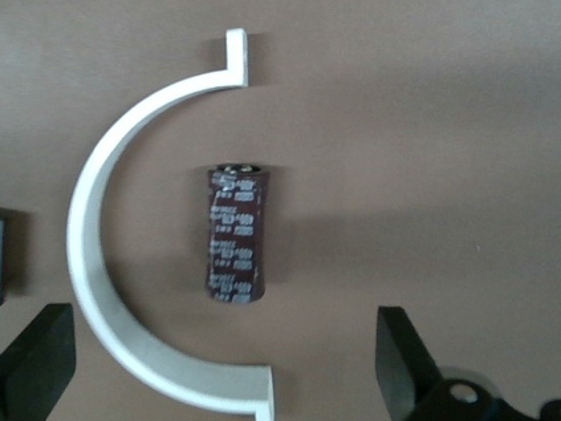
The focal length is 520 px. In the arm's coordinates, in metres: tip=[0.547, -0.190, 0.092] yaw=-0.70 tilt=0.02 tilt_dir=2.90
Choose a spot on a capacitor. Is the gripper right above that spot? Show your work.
Capacitor: pixel (236, 233)
Going straight down, the gripper lands at: (237, 259)
Gap right in the image ≈ 0.000 m
Gap up in the image ≈ 0.013 m
Image right, in the arm's axes = (cos(yaw), sin(yaw)) = (cos(-0.70), sin(-0.70)) = (0.765, -0.644)
Image up, in the arm's axes = (-sin(yaw), cos(yaw)) = (0.644, 0.765)
Move = gap right * image right + gap up * image up = 0.000 * (0.765, -0.644) + 0.013 * (0.644, 0.765) = (0.008, 0.010) m
Target = tip + move = (0.547, -0.190) + (0.008, 0.010) = (0.555, -0.180) m
Length of the move = sqrt(0.008^2 + 0.010^2) = 0.013 m
Lined up (within 0.02 m)? 0.013 < 0.02, so yes
